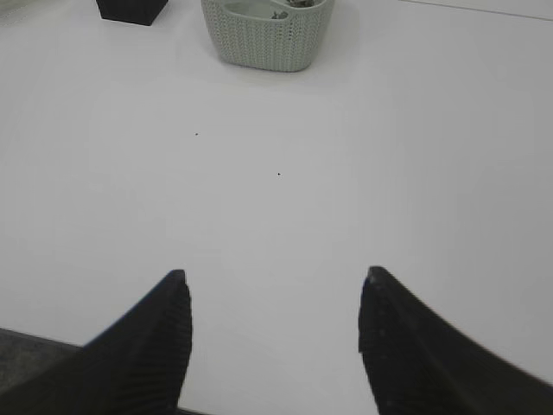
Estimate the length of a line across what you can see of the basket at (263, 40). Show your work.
Real size ≈ 13.2 cm
Edges: (210, 36), (323, 36)
Size in the image = 323 - 210 = 113 px
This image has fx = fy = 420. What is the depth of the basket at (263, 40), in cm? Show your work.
Depth = focal length × real size / size in the image = 420 × 13.2 / 113 = 49.1 cm
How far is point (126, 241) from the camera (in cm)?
37.2
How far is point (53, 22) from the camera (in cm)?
57.3
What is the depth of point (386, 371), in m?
0.10
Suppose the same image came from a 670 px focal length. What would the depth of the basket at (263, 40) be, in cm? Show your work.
Depth = focal length × real size / size in the image = 670 × 13.2 / 113 = 78.3 cm
